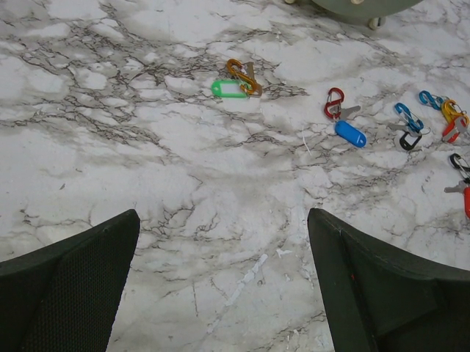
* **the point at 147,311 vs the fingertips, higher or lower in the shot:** Lower
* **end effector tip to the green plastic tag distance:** 0.23 meters
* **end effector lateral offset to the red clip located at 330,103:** Right: 0.13 meters
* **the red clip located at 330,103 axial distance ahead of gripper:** 0.24 meters
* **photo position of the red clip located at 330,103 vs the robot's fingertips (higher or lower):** Higher
